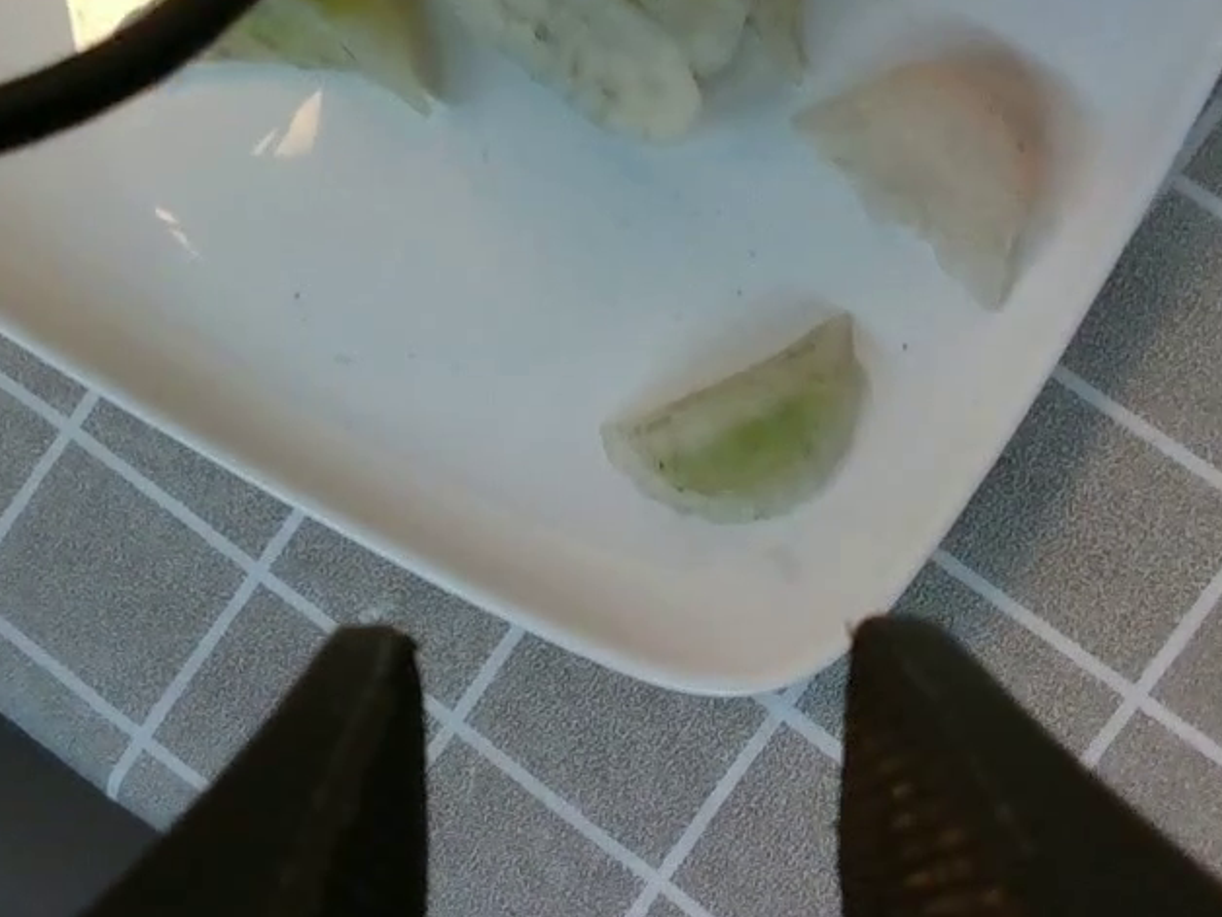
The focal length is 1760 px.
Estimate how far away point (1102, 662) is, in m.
0.319
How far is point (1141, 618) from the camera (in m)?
0.318
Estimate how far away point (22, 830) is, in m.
0.618
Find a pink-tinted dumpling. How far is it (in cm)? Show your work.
Position in the image: (931, 150)
Edge pixels: (877, 72), (1047, 217)
Apparent size = √((1047 − 877)² + (217 − 72)²) = 223 px
True size ≈ 3.9 cm
Distance from the camera = focal length × true size ÷ apparent size = 1760 × 3.9 ÷ 223 = 30.8 cm
